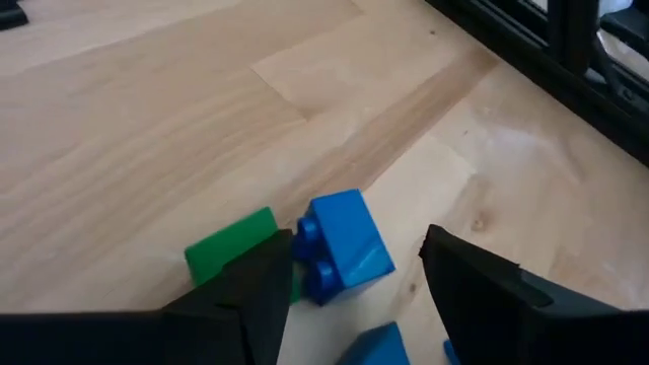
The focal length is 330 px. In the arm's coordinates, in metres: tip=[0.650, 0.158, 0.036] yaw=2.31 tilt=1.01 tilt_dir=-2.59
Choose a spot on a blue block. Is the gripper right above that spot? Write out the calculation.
Blue block: at (345, 243)
Where the gripper would land: (357, 239)
Gap right in the image ≈ -0.005 m
Gap up in the image ≈ -0.002 m
Image right, in the arm's axes = (cos(yaw), sin(yaw)) = (cos(2.31), sin(2.31)) = (-0.674, 0.739)
Image up, in the arm's axes = (-sin(yaw), cos(yaw)) = (-0.739, -0.674)
Move = gap right × image right + gap up × image up = -0.005 × (-0.674, 0.739) + (-0.002) × (-0.739, -0.674) = (0.005, -0.002) m
New position = tip + move = (0.650, 0.158) + (0.005, -0.002) = (0.655, 0.156) m
Length of the move = √(0.005² + (-0.002)²) = 0.005 m
Lined up (within 0.02 m)? 0.005 < 0.02, so yes
